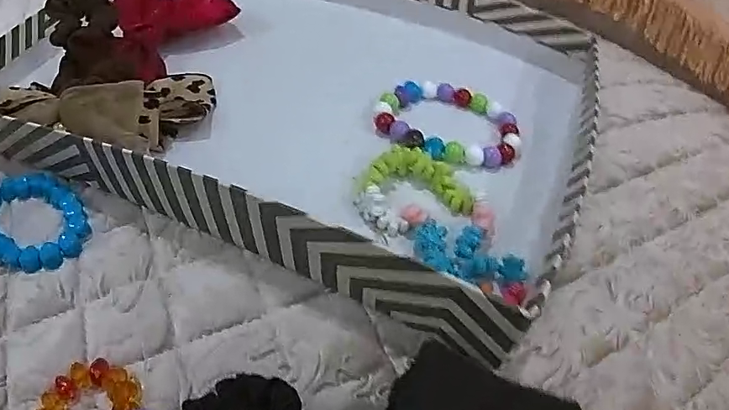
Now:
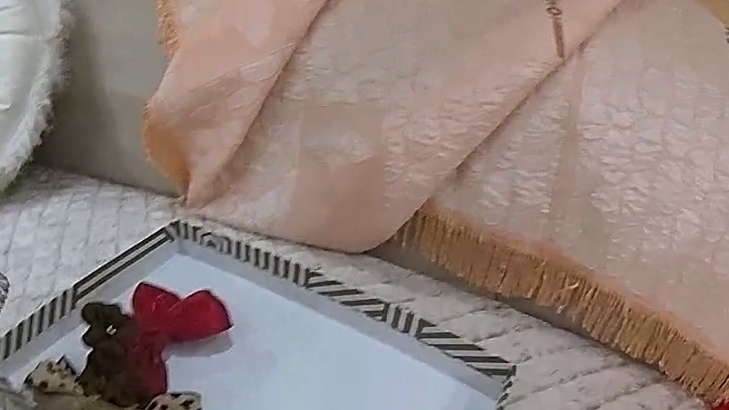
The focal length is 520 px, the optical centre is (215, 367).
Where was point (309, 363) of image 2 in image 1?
[343, 42]
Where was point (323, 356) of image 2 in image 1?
[359, 36]
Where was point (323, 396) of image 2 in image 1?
[370, 69]
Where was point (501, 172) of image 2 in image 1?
out of view
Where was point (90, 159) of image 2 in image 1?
out of view
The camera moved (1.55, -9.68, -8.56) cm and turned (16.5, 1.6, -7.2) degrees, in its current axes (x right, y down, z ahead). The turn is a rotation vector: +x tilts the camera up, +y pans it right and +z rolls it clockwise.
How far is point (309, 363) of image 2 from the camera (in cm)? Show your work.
Match in image 1: (343, 42)
Lens distortion: too large to triangulate
Depth ≈ 38.4 cm
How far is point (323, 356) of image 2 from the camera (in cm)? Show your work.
Match in image 1: (359, 36)
Lens distortion: too large to triangulate
Depth ≈ 38.8 cm
